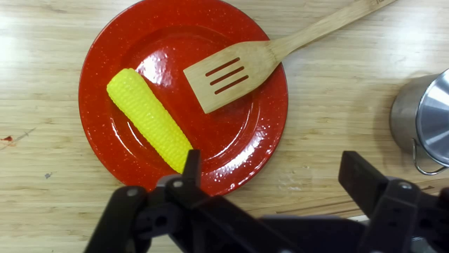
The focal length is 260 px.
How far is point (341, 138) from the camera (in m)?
0.35
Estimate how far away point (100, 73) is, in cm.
31.0
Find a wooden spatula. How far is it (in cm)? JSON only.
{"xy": [259, 63], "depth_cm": 30.5}
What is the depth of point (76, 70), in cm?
32.3
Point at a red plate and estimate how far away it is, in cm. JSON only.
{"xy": [96, 116], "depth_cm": 31.4}
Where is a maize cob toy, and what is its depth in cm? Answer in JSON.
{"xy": [151, 121], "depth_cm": 29.4}
